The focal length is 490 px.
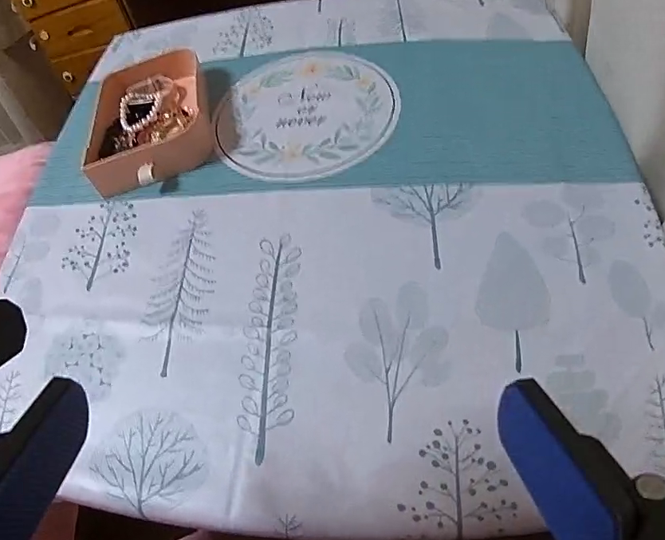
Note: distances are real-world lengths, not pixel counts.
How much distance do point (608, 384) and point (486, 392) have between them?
3.75 inches

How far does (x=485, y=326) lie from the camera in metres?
0.351

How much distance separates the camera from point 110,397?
36.1cm

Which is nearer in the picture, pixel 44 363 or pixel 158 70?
pixel 44 363

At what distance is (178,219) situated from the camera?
0.445 meters

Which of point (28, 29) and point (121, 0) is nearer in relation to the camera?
point (121, 0)

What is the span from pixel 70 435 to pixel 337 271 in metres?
0.304

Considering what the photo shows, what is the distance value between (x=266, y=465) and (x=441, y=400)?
130 mm

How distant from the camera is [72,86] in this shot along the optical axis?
4.283 ft

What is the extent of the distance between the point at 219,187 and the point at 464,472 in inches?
13.12

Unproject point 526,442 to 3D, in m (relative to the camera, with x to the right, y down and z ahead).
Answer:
(0.046, 0.041, 0.103)

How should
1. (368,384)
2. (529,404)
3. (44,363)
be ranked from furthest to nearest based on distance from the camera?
(44,363) > (368,384) > (529,404)

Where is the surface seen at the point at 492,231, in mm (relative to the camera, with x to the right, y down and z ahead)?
(133, -30, 391)

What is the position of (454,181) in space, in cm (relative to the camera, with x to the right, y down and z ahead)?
(10.9, -7.8, 42.2)

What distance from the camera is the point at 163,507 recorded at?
1.016ft

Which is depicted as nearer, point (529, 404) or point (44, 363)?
point (529, 404)

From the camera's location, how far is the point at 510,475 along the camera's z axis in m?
0.293

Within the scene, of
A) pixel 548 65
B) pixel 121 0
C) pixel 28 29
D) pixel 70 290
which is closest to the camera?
pixel 70 290

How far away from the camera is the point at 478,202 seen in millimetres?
407

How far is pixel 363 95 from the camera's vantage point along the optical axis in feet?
1.635

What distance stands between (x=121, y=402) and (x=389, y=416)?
0.690ft

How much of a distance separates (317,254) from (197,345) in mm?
123

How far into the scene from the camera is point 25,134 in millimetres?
1319
